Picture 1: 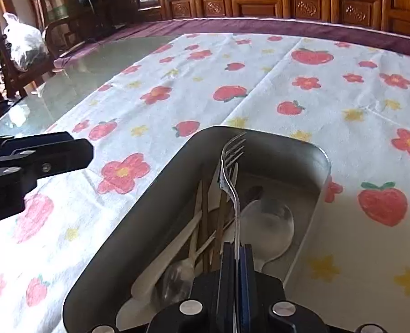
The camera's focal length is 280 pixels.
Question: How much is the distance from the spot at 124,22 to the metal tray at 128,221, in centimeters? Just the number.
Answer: 187.3

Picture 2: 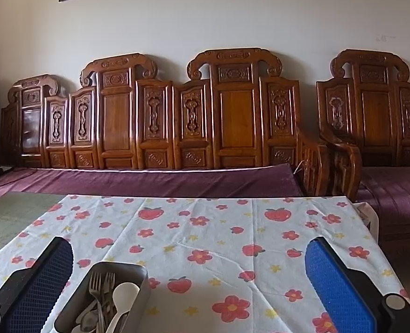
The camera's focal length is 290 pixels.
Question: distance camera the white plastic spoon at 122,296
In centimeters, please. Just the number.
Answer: 49.0

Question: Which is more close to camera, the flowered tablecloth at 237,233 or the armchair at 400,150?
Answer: flowered tablecloth

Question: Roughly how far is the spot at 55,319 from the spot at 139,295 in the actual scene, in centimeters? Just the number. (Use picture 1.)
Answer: 9.5

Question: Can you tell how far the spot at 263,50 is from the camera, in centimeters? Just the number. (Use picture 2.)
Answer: 145.4

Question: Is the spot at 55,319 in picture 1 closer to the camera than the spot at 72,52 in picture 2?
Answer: yes

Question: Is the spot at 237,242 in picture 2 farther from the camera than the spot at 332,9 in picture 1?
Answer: no

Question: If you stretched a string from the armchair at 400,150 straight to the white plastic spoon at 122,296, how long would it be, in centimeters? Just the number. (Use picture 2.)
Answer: 158.4

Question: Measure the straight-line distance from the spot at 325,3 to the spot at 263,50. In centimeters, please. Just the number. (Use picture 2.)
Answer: 48.4

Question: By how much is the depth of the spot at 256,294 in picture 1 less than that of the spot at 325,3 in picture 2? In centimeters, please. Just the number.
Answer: 126.1

